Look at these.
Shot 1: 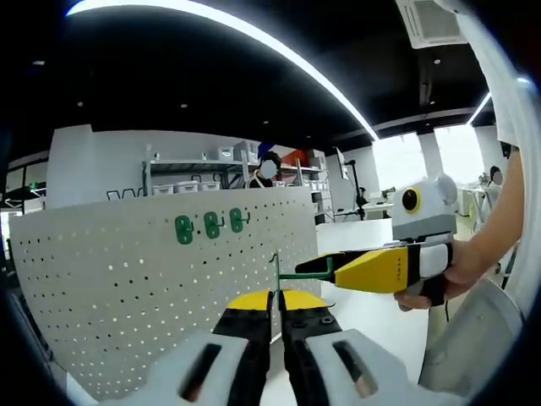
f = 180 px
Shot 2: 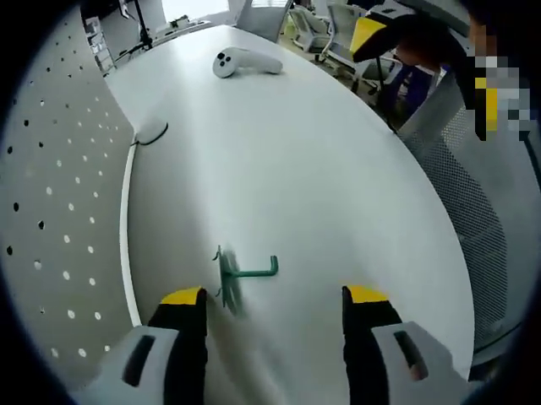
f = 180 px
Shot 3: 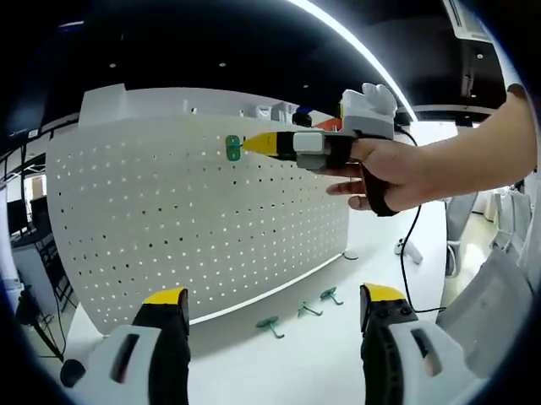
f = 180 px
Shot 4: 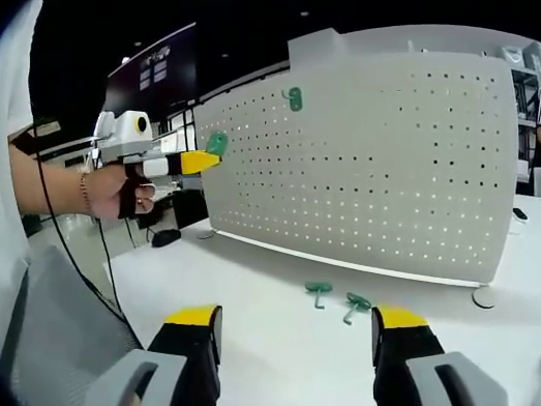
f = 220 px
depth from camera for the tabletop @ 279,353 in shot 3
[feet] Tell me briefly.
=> Maybe 0.7 feet.
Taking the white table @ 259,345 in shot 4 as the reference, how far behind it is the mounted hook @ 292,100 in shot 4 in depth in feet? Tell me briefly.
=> The mounted hook @ 292,100 in shot 4 is 0.4 feet farther back.
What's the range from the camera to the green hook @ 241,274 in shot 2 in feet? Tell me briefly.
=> The green hook @ 241,274 in shot 2 sits about 0.4 feet away.
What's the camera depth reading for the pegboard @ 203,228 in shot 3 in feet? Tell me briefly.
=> The pegboard @ 203,228 in shot 3 sits about 0.9 feet away.
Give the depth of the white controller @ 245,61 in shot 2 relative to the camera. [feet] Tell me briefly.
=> Roughly 0.8 feet.
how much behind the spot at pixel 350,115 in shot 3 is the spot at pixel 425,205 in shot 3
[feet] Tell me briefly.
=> The spot at pixel 425,205 in shot 3 is farther by 3.1 feet.
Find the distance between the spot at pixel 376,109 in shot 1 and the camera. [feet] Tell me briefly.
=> Roughly 10.8 feet from the viewpoint.
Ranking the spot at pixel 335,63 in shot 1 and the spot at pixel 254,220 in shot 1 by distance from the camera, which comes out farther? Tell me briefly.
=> That would be the spot at pixel 335,63 in shot 1.
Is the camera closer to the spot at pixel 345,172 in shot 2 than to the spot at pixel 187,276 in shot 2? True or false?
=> False.
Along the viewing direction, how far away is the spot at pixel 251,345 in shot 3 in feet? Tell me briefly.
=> It's about 0.8 feet away.
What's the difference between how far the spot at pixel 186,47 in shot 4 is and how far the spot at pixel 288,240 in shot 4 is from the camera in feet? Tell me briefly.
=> It's 0.5 feet farther away.
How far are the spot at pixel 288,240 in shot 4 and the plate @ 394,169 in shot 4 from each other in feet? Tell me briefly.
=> 0.9 feet
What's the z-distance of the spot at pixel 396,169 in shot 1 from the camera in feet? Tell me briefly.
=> I'd estimate 14.7 feet.
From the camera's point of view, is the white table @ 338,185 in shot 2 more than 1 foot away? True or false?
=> False.
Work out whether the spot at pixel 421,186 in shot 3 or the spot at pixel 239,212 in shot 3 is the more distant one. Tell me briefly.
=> The spot at pixel 239,212 in shot 3, it's more distant.
